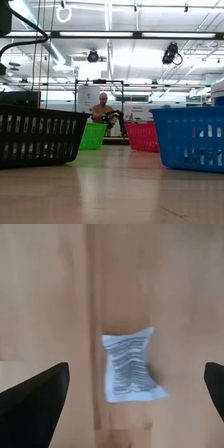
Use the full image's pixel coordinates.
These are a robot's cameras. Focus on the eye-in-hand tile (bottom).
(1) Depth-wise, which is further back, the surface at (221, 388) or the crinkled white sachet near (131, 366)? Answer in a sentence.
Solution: That would be the crinkled white sachet near (131, 366).
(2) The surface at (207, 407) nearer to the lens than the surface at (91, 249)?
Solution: No.
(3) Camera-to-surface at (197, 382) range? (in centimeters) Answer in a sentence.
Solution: I'd estimate 14.4 cm.
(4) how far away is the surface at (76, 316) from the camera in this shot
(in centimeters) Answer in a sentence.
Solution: It's about 13.3 cm away.
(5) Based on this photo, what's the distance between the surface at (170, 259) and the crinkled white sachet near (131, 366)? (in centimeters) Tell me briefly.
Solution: Close to 7.2 cm.
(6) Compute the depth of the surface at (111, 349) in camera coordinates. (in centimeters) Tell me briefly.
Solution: 13.0 cm or so.
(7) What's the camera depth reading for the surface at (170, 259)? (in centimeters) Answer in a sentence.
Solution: Its depth is about 11.9 cm.
